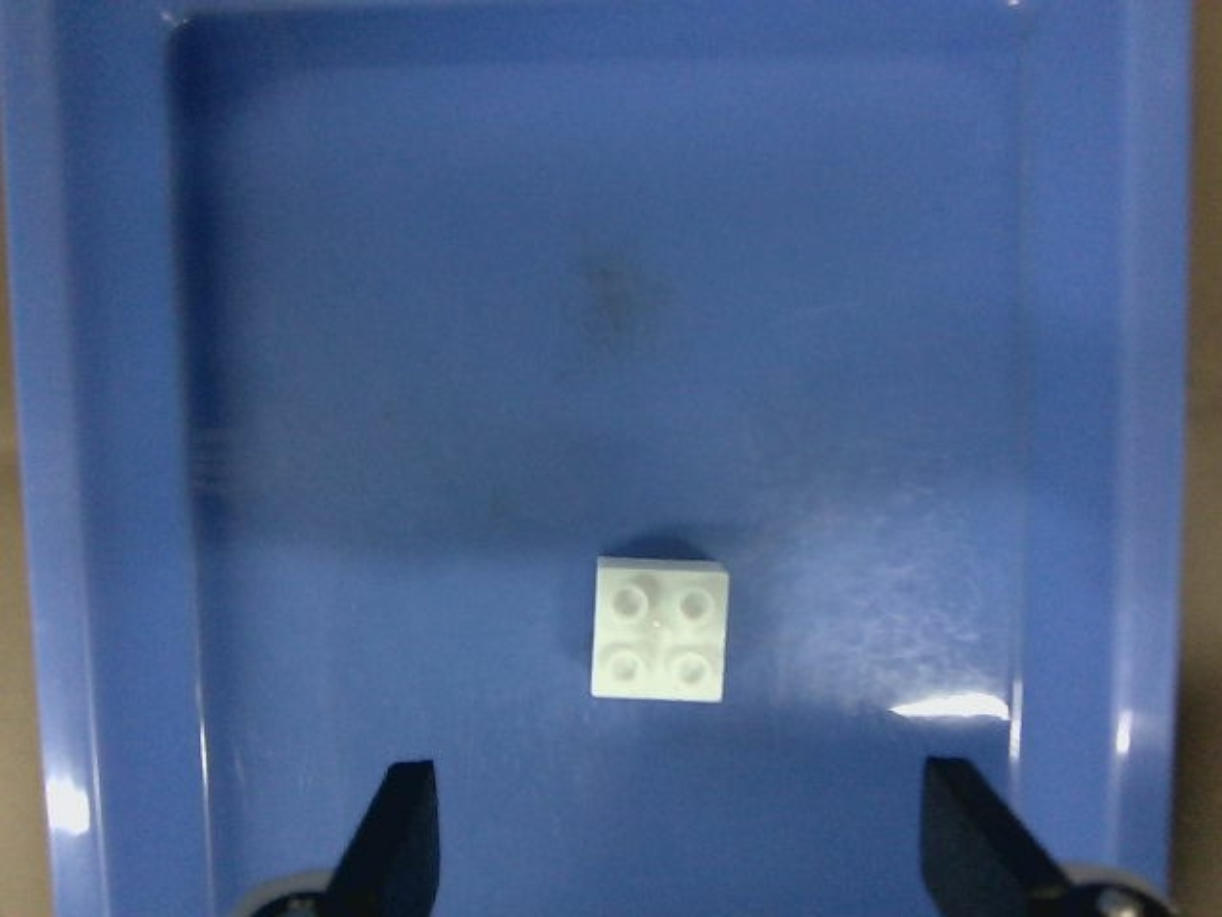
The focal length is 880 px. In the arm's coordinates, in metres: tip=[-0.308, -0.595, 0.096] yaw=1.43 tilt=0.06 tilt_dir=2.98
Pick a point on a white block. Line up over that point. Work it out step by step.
White block: pixel (659, 610)
Where the gripper would land: (662, 663)
Error right in the picture ~ -0.001 m
Error up in the picture ~ 0.014 m
Picture right, in the arm's axes = (cos(yaw), sin(yaw)) = (cos(1.43), sin(1.43)) = (0.140, 0.990)
Picture up, in the arm's axes = (-sin(yaw), cos(yaw)) = (-0.990, 0.140)
Move = error right * picture right + error up * picture up = -0.001 * (0.140, 0.990) + 0.014 * (-0.990, 0.140) = (-0.014, 0.001) m
Target = tip + move = (-0.308, -0.595) + (-0.014, 0.001) = (-0.322, -0.594) m
Length of the move = sqrt((-0.014)**2 + 0.001**2) = 0.014 m
Already lined up (within 0.02 m)? 0.014 < 0.02, so yes
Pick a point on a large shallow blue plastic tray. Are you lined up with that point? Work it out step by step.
Large shallow blue plastic tray: pixel (422, 306)
Where the gripper would land: (662, 663)
Error right in the picture ~ -0.067 m
Error up in the picture ~ 0.099 m
Picture right, in the arm's axes = (cos(yaw), sin(yaw)) = (cos(1.43), sin(1.43)) = (0.140, 0.990)
Picture up, in the arm's axes = (-sin(yaw), cos(yaw)) = (-0.990, 0.140)
Move = error right * picture right + error up * picture up = -0.067 * (0.140, 0.990) + 0.099 * (-0.990, 0.140) = (-0.107, -0.052) m
Target = tip + move = (-0.308, -0.595) + (-0.107, -0.052) = (-0.415, -0.647) m
Length of the move = sqrt((-0.107)**2 + (-0.052)**2) = 0.119 m
Lined up (within 0.02 m)? 0.119 >= 0.02, so no
